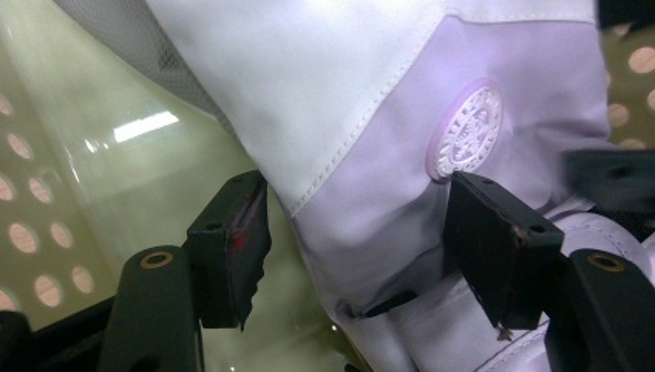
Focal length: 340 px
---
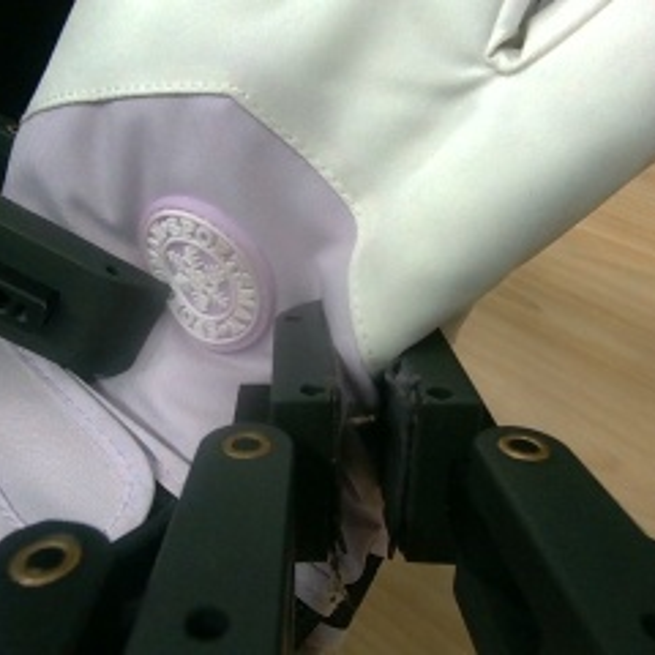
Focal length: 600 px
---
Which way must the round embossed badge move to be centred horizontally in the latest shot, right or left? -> Right.
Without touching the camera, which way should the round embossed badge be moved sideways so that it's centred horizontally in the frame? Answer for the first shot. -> Left.
